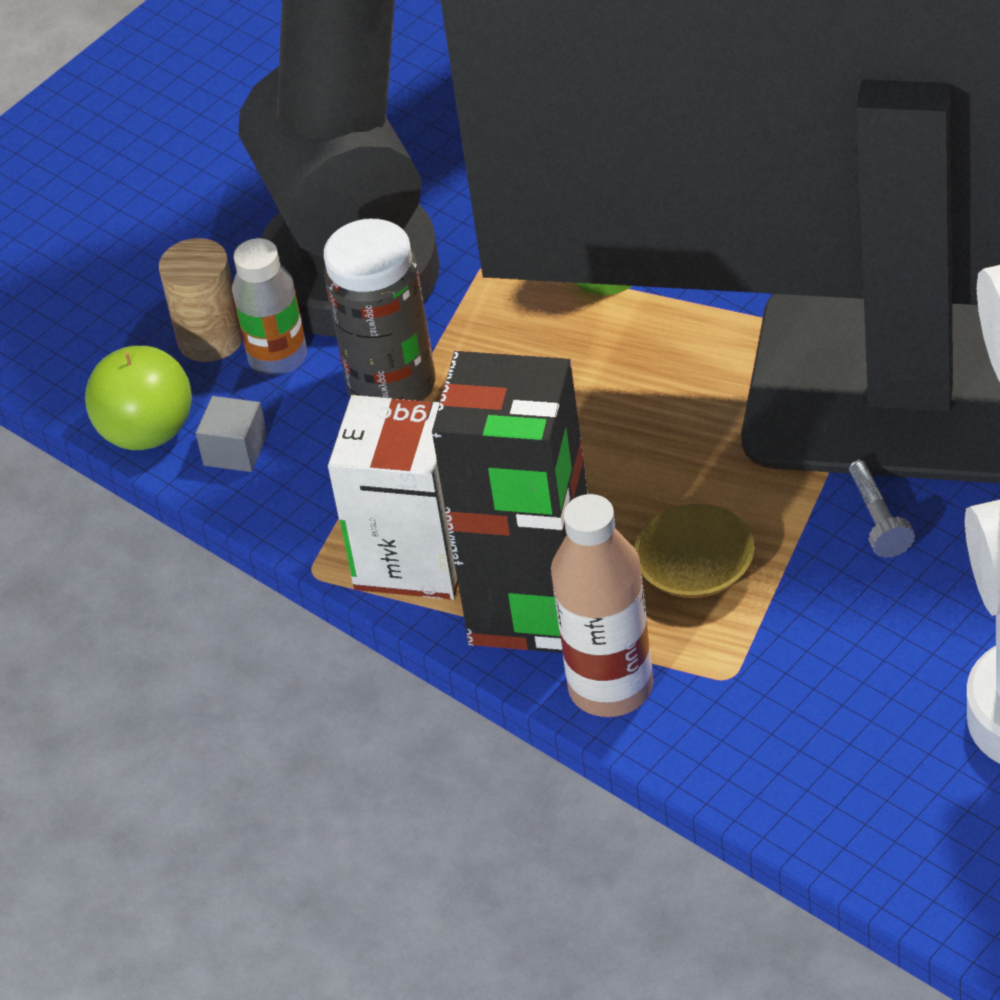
From the viewpoint of this photo, the point at (806,772) is 7.1 ft away.
The distance between the lens and the bottle @ (267,310) is 7.8 ft.
The distance between the camera and the box @ (392,499) comes out to 7.3 ft.
distance from the box @ (392,499) to the bottle @ (267,310) is roughly 0.8 ft
The point at (822,103) sits 7.2 ft from the camera.
